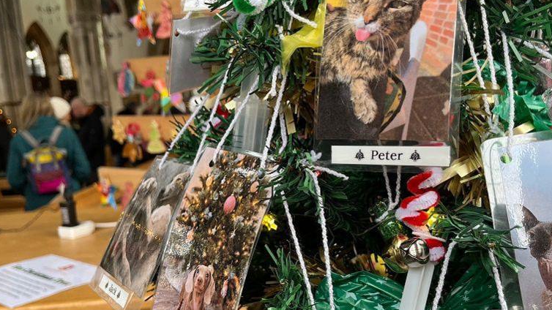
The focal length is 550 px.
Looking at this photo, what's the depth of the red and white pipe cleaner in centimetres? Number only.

33.3

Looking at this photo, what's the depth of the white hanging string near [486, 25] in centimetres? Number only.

33.6

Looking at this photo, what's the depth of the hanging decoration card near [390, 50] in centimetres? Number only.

32.8

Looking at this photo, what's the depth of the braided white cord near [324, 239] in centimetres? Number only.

34.5

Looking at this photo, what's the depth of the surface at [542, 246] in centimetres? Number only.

31.1

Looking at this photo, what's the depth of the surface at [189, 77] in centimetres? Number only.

46.6

